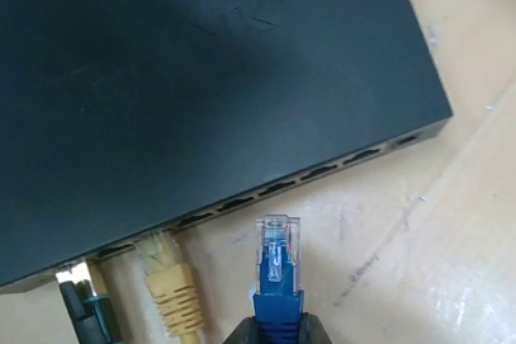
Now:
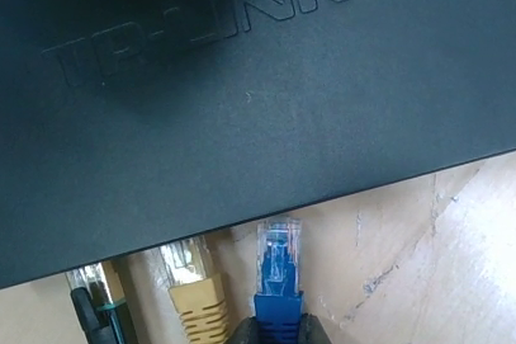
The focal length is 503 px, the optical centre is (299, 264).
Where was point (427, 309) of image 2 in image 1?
[405, 295]
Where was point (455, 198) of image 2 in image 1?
[423, 198]
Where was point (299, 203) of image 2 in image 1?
moved
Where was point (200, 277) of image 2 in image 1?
moved
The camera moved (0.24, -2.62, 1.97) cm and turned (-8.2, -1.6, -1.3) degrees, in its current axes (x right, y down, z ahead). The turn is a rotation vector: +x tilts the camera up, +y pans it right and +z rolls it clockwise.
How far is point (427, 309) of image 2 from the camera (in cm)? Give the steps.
In image 1: (405, 295)
Lens distortion: small
With the camera's turn undone = (405, 295) rotated by (8.2, 1.6, 1.3) degrees = (420, 225)
Parallax in y = 225 - 309 = -84 px
Pixels from centre = 225 - 264 = -39 px
Depth = (focal length * move down - pixels from centre * move ahead) / parallax = (503 * (-2.62) - (-39) * 1.97) / (-84) = (-1317.86 - (-76.83)) / (-84) = -1241.03 / (-84) = 14.8 cm
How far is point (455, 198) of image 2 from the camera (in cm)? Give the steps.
In image 1: (423, 198)
Lens distortion: small
With the camera's turn undone = (423, 198) rotated by (8.2, 1.6, 1.3) degrees = (444, 125)
Parallax in y = 125 - 198 = -73 px
Pixels from centre = 125 - 264 = -139 px
Depth = (focal length * move down - pixels from centre * move ahead) / parallax = (503 * (-2.62) - (-139) * 1.97) / (-73) = (-1317.86 - (-273.83)) / (-73) = -1044.03 / (-73) = 14.3 cm
